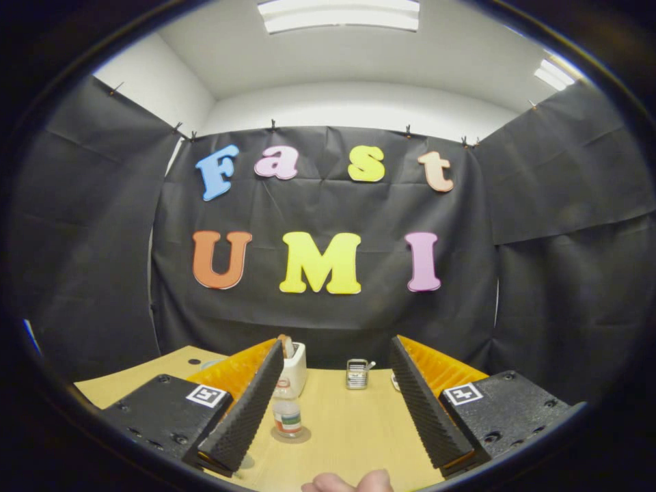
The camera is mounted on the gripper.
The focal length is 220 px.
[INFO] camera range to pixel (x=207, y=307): 93.2 centimeters.
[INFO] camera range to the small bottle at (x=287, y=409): 31.7 centimeters.
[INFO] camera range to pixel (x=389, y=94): 138.4 centimeters.
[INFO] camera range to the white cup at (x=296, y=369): 54.6 centimeters.
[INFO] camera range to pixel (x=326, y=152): 112.4 centimeters.
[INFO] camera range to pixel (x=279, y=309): 90.3 centimeters.
